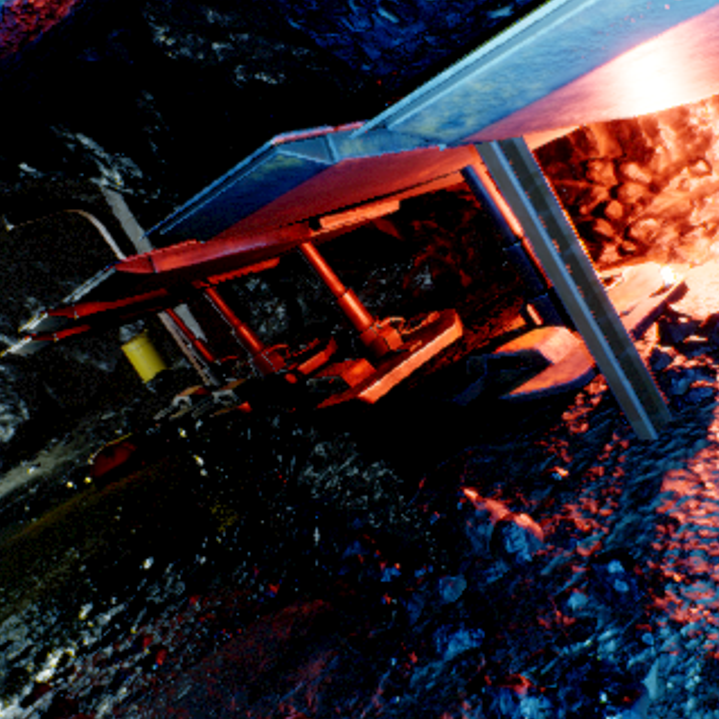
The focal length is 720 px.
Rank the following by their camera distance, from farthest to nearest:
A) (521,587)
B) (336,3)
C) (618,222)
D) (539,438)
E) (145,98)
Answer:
(618,222)
(145,98)
(539,438)
(521,587)
(336,3)

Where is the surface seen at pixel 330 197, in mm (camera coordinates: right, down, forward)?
(-175, -1065, 4674)

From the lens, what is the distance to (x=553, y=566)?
3.30m

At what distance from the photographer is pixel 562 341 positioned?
5.14 metres

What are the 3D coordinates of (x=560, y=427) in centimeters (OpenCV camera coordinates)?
(123, 40, 433)

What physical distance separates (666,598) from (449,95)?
2051 mm

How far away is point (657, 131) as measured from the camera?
637 centimetres

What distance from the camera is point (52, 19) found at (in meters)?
2.77

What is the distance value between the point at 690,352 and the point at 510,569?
5.88ft

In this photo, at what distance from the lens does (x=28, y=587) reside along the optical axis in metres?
8.10

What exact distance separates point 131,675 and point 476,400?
2.93m

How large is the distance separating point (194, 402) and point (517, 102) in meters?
9.50

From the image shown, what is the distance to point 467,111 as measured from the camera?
2.55 meters

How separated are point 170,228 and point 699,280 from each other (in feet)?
12.8

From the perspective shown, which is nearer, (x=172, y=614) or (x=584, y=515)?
(x=584, y=515)

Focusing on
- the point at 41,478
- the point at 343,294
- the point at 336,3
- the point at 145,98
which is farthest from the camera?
the point at 41,478

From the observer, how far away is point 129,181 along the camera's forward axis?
658 cm

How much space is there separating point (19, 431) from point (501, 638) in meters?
14.8

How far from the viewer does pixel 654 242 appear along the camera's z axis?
667 centimetres

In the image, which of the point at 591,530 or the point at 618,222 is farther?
the point at 618,222

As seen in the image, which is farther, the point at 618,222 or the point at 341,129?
the point at 618,222

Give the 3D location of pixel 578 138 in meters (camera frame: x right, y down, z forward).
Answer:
(2.22, -2.23, 7.04)

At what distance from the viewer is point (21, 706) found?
5.12 m
